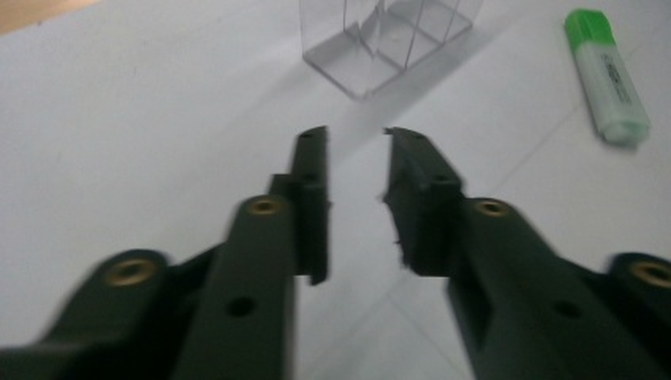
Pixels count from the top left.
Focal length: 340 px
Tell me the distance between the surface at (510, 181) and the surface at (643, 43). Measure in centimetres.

18.2

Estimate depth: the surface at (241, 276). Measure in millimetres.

60

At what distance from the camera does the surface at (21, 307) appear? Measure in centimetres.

14.7

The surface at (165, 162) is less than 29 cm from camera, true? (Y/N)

Y

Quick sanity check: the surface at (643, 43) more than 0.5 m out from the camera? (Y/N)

N

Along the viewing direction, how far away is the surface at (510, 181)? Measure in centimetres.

18.9

